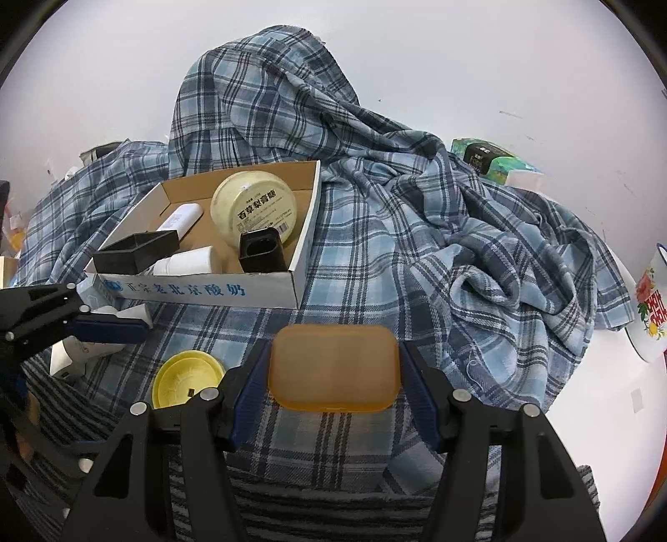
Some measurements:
[request] Relative to the camera, is pixel [363, 247] nearer than pixel [169, 335]?
[reply] No
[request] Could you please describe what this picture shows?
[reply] Black gripper fingers hold a translucent orange box in front of a rumpled blue plaid cloth, with an open cardboard box of small containers and a yellow round lid-like item nearby.
[request] If I'm looking through this camera, how far away is pixel [121, 326]? Use cm.
[reply] It's about 11.5 cm away.
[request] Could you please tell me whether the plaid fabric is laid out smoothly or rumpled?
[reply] Rumpled and bunched up
[request] Checking: how far is the rumpled blue plaid blanket @ [417, 234] from my camera right now? Use cm.
[reply] Somewhere near 23.3 cm.
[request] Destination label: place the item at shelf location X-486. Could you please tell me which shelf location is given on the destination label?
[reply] The shelf location given is X-486.
[request] please estimate depth for the translucent orange box @ [332, 367]
Use cm.
[reply] 10.8 cm from the camera.
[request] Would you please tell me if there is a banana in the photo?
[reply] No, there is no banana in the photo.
